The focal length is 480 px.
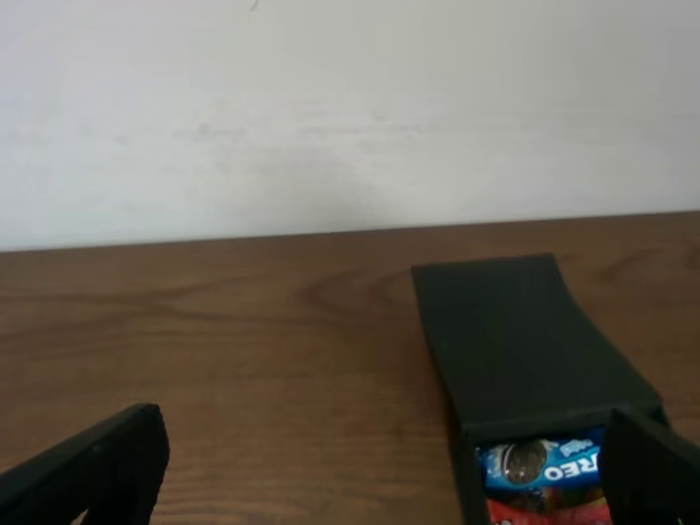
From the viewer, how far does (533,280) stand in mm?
614

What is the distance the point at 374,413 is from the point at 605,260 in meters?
0.388

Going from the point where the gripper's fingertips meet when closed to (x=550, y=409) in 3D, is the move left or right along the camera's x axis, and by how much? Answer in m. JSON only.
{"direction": "right", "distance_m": 0.185}

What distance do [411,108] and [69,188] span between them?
0.452 m

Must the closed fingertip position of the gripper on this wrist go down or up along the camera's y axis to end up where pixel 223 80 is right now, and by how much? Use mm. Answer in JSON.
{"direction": "up", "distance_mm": 239}

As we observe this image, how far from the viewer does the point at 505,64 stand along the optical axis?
0.538 metres

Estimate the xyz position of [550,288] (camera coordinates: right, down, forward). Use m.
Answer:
(0.263, 0.033, 0.605)

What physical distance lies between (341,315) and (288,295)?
7.6 centimetres

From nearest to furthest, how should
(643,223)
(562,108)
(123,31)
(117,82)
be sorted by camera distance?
(123,31) < (117,82) < (562,108) < (643,223)

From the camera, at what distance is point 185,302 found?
610mm

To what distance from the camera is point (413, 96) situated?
56.2cm

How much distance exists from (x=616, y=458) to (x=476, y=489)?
383 millimetres

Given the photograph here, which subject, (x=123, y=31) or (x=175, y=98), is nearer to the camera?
(x=123, y=31)

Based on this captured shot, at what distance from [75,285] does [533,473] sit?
23.04 inches

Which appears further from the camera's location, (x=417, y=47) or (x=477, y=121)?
(x=477, y=121)

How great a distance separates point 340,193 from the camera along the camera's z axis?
0.655m

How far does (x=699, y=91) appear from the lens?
22.25 inches

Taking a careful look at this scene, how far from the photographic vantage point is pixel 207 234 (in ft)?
2.280

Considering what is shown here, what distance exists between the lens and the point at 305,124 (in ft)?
1.915

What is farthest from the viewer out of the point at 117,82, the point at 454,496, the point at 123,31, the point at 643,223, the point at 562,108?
the point at 643,223

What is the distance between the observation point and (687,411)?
507 mm

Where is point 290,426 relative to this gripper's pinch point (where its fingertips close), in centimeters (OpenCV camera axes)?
(-6.8, 14.2, 41.8)

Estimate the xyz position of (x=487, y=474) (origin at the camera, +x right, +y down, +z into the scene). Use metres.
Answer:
(0.129, 0.198, 0.433)

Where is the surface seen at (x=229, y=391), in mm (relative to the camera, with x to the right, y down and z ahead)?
(-133, 144, 538)

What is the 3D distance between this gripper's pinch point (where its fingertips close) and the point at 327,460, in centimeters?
43.2

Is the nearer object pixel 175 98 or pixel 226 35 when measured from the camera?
pixel 226 35

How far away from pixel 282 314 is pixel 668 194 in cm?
59.3
